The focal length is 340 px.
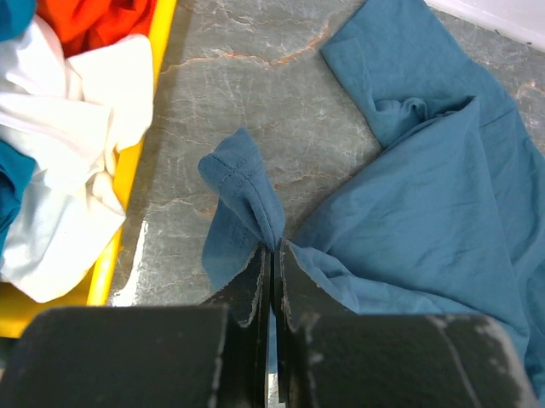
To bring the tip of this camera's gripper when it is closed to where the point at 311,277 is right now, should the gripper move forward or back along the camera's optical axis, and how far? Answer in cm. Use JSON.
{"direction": "back", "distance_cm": 5.1}

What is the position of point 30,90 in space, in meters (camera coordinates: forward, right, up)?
(0.209, -0.156, 0.073)

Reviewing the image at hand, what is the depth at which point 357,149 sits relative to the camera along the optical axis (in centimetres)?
34.8

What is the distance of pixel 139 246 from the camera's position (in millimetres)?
298

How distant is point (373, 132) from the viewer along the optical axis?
352 millimetres

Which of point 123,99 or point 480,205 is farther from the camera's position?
point 480,205

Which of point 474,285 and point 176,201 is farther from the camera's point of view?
point 474,285

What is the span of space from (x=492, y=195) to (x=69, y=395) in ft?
1.414

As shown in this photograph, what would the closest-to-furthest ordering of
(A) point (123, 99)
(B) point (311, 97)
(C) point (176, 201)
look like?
1. (A) point (123, 99)
2. (C) point (176, 201)
3. (B) point (311, 97)

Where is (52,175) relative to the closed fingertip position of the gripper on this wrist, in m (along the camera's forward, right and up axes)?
(0.072, -0.149, 0.039)

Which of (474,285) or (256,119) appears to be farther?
(474,285)

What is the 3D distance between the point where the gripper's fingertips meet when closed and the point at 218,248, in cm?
2.9

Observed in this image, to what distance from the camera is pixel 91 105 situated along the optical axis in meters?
0.219

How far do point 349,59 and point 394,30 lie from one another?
0.066 meters

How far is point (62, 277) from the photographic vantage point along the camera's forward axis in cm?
22.9

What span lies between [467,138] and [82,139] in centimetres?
36.8

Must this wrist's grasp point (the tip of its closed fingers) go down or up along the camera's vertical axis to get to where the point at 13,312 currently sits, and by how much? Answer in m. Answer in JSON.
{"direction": "down", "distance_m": 0.056}

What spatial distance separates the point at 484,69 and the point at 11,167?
1.500ft

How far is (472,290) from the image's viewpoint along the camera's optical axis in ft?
1.199

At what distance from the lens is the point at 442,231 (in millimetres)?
362

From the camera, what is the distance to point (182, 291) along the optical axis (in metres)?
0.309

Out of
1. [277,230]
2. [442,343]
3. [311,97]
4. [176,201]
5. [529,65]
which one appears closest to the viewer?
[442,343]

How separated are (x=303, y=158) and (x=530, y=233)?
0.289 meters

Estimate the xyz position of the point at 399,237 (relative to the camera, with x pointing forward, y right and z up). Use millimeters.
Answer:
(349, 128, -34)

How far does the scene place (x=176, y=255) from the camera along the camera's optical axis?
1.006ft

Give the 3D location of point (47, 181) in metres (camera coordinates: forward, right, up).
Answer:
(0.223, -0.156, 0.016)

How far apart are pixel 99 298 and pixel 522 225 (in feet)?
1.455
